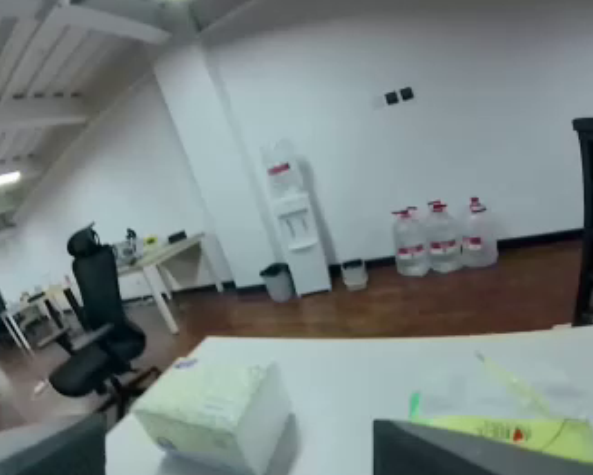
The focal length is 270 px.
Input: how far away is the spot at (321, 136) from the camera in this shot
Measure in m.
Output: 2.345m
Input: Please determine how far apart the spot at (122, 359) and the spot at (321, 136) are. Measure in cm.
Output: 221.2cm
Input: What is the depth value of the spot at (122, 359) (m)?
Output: 1.158m
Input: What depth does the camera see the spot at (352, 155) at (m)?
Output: 2.317m
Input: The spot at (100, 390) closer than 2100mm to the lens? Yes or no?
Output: yes
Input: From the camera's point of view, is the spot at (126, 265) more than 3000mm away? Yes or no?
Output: no
